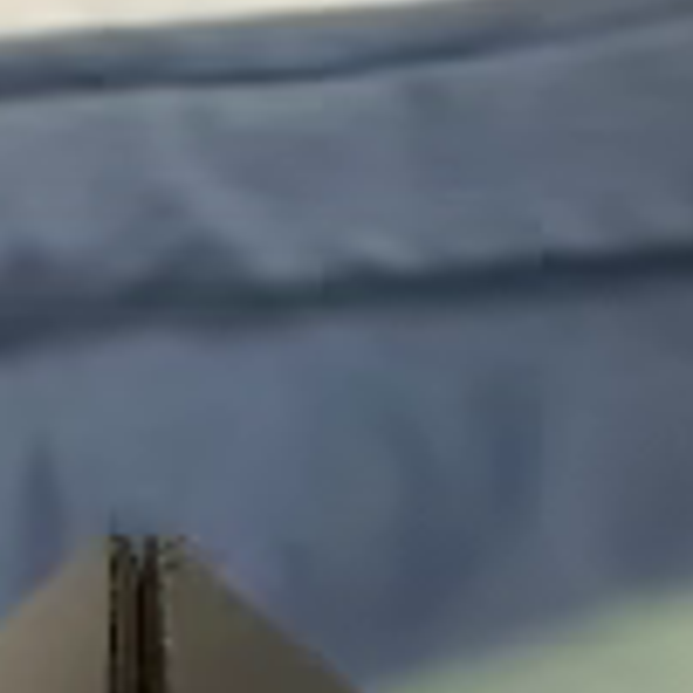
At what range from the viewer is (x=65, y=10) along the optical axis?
13.80 inches

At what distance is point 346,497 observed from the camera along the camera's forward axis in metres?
0.37

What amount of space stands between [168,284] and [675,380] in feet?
0.52

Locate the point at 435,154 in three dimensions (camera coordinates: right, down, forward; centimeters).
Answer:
(2.2, -4.7, 41.1)

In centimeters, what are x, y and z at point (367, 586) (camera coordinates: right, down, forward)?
(0.4, 5.4, 37.3)

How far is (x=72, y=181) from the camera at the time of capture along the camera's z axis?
0.34 meters

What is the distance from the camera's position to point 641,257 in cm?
45.0

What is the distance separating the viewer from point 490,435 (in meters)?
0.40

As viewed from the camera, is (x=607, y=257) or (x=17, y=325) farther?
(x=607, y=257)

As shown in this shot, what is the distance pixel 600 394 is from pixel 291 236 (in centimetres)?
10.0

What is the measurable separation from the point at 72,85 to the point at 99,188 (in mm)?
23

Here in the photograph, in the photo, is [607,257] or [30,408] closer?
[30,408]

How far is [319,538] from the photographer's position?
1.204ft

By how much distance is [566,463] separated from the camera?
16.46 inches

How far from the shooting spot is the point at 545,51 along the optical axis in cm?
44.2

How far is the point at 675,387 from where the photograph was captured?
0.45 metres

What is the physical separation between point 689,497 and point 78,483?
0.18 meters

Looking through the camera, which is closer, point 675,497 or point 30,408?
point 30,408

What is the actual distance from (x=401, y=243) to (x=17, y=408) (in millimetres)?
113

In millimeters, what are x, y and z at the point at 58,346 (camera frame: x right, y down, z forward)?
(-59, 0, 335)
